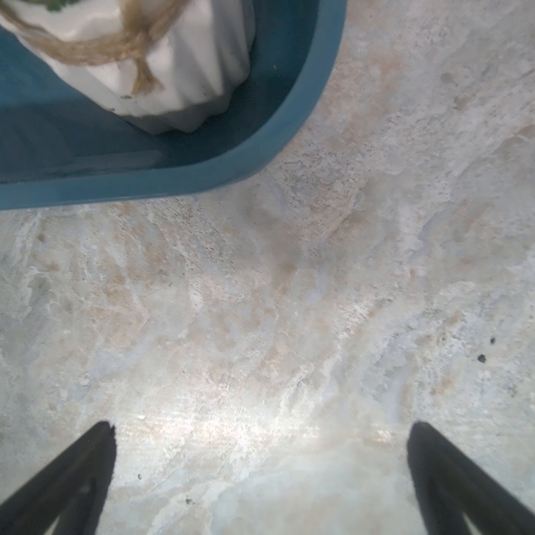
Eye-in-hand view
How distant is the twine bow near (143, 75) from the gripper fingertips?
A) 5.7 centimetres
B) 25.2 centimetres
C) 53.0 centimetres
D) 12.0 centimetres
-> D
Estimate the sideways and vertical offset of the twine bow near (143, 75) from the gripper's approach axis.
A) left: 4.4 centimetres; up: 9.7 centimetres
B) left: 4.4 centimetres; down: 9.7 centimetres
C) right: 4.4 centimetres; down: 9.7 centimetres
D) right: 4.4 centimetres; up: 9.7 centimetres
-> A
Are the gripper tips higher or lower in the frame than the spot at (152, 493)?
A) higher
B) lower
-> A
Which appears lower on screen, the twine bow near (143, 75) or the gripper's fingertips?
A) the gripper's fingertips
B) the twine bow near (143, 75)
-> A
